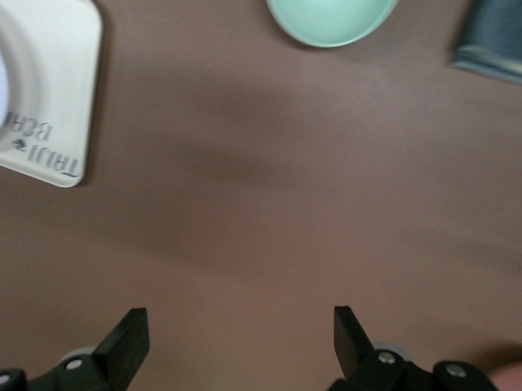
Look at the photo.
the plate located at (321, 24) sideways distance from gripper - Right 3.1 inches.
gripper advance to level with the plate located at (321, 24) - 8.5 inches.
wrist cam up-down from the gripper axis to the plate located at (321, 24) - Up 9.1 inches.
